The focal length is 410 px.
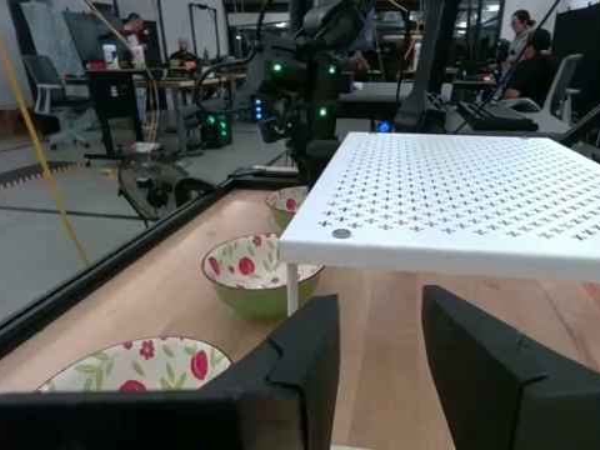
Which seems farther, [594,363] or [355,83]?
[355,83]

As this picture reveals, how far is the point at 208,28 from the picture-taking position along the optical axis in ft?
17.028

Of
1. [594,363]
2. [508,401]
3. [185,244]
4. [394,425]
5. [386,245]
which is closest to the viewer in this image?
[508,401]

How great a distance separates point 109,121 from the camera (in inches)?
183.74

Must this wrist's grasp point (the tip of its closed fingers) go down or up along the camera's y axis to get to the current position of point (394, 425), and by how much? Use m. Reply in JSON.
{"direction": "down", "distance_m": 0.122}

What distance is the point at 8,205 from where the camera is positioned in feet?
11.285

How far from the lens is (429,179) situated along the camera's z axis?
292 millimetres

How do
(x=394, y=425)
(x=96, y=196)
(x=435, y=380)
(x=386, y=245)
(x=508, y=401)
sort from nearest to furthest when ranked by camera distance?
(x=508, y=401) → (x=435, y=380) → (x=386, y=245) → (x=394, y=425) → (x=96, y=196)

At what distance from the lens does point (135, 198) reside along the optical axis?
265.3 cm

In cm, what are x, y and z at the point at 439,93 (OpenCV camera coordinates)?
(24.1, -22.8, 67.8)

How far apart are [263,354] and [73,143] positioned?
20.090 feet

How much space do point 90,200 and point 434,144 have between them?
3.589 meters

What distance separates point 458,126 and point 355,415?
909mm

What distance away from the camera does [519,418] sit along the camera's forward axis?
0.055m

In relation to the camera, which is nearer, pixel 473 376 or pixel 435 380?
pixel 473 376

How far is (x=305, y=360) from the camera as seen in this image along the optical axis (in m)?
0.067

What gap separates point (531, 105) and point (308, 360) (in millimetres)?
1570

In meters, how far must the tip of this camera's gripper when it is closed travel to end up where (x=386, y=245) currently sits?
0.088

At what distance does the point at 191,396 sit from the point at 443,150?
384 millimetres

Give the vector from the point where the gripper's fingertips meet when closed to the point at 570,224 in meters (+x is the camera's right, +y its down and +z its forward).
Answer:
(0.127, -0.021, 0.098)

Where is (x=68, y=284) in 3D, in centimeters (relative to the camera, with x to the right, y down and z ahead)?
(-24.7, 6.4, 45.6)

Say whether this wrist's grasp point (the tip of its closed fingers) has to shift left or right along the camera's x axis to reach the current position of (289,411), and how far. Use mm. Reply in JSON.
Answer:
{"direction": "left", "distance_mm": 22}

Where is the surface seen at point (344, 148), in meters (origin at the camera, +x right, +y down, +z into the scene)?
(0.045, -0.077, 0.403)

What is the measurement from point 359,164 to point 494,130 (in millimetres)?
816

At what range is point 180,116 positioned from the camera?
4.980 meters

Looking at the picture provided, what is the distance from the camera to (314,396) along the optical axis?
67mm

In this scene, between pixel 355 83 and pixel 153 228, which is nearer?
pixel 153 228
